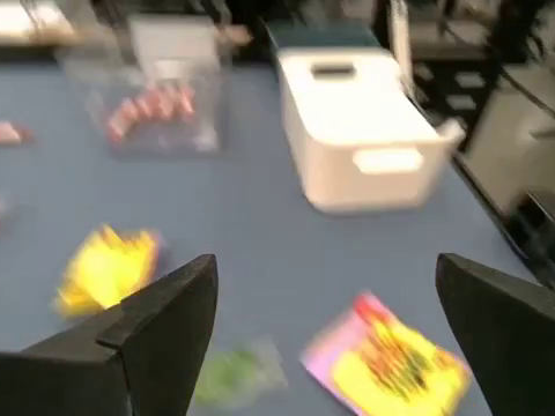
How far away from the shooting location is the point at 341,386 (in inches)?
9.05

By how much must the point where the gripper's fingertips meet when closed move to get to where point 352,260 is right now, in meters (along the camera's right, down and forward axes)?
(0.049, 0.024, 0.204)

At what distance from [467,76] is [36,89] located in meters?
0.686

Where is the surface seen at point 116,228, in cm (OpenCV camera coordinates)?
(-14.1, 1.8, 33.2)

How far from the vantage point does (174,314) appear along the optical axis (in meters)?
0.078

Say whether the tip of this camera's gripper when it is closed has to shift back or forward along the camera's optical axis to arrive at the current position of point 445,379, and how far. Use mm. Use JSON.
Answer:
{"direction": "forward", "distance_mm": 122}

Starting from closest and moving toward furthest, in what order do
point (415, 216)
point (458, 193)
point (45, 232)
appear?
point (45, 232)
point (415, 216)
point (458, 193)

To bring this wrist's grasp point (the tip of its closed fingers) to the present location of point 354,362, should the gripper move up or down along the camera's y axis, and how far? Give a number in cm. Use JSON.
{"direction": "down", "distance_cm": 8.0}

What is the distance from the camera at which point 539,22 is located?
0.603 meters

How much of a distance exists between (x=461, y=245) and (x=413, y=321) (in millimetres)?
102

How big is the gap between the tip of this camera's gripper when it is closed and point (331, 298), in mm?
184

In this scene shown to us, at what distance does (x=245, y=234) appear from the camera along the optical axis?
1.091 feet

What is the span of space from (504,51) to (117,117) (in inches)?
25.79

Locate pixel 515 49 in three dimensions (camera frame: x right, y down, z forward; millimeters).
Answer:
(417, -279, 639)

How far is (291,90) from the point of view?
0.366m

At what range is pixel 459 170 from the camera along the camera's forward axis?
1.373ft

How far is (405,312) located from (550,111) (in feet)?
9.267

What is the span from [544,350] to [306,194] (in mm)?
300

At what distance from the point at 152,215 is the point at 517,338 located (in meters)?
0.320

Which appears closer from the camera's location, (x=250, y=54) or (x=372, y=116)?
(x=372, y=116)

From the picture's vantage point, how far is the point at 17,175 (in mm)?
383

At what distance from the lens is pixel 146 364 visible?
6.8cm

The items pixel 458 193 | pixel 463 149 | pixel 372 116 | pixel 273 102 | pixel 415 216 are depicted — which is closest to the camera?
pixel 415 216

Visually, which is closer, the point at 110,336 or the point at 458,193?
the point at 110,336

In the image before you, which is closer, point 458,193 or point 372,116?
point 458,193

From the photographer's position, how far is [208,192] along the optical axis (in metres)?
0.374

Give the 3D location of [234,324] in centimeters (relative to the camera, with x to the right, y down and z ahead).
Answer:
(-3.0, 8.2, 26.6)
